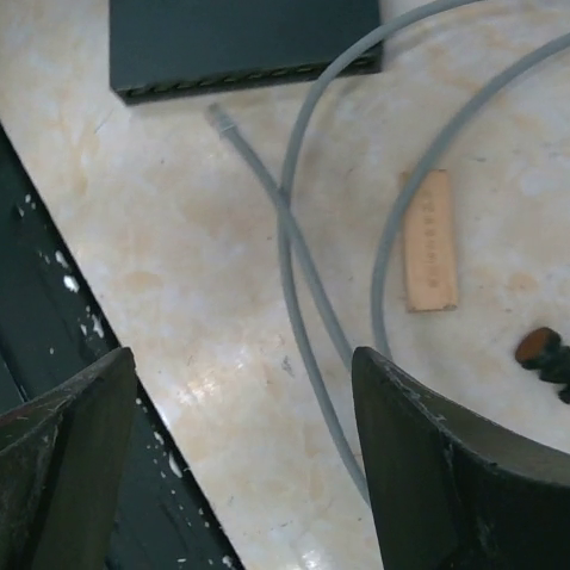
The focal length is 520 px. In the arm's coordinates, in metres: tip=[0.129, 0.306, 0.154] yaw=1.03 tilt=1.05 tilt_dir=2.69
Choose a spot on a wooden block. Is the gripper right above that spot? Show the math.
Wooden block: pixel (431, 262)
Going straight down, the gripper lands at: (287, 368)
Error right in the picture ≈ 0.077 m
Error up in the picture ≈ 0.054 m
Picture right, in the arm's axes = (cos(yaw), sin(yaw)) = (cos(1.03), sin(1.03)) = (0.515, 0.857)
Picture up, in the arm's axes = (-sin(yaw), cos(yaw)) = (-0.857, 0.515)
Move = error right * picture right + error up * picture up = 0.077 * (0.515, 0.857) + 0.054 * (-0.857, 0.515) = (-0.007, 0.094) m
Goal = tip + move = (0.129, 0.306) + (-0.007, 0.094) = (0.122, 0.400) m
Length of the move = sqrt((-0.007)^2 + 0.094^2) = 0.094 m
Lined up (within 0.02 m)? 0.094 >= 0.02, so no
